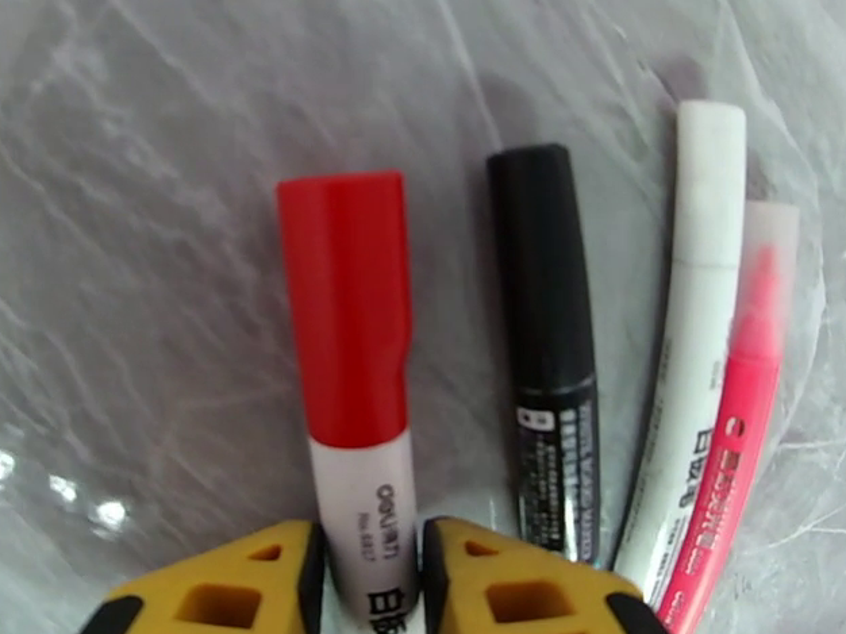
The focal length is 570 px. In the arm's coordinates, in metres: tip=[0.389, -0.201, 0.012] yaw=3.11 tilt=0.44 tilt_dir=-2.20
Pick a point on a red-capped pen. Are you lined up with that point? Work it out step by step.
Red-capped pen: at (362, 472)
Where the gripper would land: (392, 538)
Error right in the image ≈ -0.008 m
Error up in the image ≈ 0.020 m
Image right, in the arm's axes = (cos(yaw), sin(yaw)) = (cos(3.11), sin(3.11)) = (-1.000, 0.032)
Image up, in the arm's axes = (-sin(yaw), cos(yaw)) = (-0.032, -1.000)
Move = error right * image right + error up * image up = -0.008 * (-1.000, 0.032) + 0.020 * (-0.032, -1.000) = (0.007, -0.020) m
Target = tip + move = (0.389, -0.201) + (0.007, -0.020) = (0.396, -0.221) m
Length of the move = sqrt(0.007^2 + (-0.020)^2) = 0.021 m
Lined up (within 0.02 m)? 0.021 >= 0.02, so no
